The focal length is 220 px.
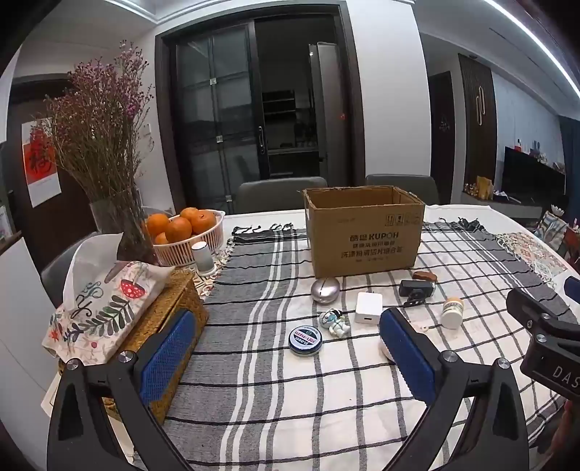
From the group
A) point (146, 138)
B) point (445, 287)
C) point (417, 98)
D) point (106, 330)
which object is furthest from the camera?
point (146, 138)

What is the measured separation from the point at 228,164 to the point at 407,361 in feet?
5.949

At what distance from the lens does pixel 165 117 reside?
4.506 ft

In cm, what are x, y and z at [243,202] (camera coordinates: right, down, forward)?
(-17.4, -17.5, 86.3)

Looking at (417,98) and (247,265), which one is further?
(417,98)

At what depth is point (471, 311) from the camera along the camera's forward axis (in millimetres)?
297

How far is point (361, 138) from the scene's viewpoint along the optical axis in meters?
1.415

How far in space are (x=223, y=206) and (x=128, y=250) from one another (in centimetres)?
150.9

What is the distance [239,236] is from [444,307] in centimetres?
57.0

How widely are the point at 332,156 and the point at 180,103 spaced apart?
1.360 metres

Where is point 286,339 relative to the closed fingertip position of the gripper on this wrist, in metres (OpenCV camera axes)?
(-0.002, 0.108, 0.191)

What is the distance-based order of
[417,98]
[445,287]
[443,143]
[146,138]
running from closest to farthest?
[445,287] < [417,98] < [146,138] < [443,143]

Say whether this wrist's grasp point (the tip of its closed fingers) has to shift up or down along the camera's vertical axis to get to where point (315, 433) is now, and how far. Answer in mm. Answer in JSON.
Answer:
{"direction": "down", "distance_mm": 179}

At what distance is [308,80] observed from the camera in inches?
60.01

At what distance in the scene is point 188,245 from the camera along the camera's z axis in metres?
0.516

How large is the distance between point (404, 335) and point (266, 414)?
0.225m

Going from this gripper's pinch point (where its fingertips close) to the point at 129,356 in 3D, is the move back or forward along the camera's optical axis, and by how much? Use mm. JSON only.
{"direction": "back", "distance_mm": 65}

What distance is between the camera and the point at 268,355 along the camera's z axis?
0.976 ft

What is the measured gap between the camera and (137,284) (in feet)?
0.810

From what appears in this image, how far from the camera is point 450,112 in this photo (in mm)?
2062

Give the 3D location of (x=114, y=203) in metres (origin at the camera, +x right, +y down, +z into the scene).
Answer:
(-0.346, -0.087, 0.341)

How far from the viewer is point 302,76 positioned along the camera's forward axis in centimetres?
150.9

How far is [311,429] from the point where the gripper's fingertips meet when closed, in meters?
0.188

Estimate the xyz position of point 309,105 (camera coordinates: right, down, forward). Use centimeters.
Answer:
(19.3, -122.8, 165.4)

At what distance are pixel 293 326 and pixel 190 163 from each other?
175.2cm

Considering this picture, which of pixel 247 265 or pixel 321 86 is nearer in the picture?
pixel 247 265

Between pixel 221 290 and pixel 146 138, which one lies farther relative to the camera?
pixel 146 138
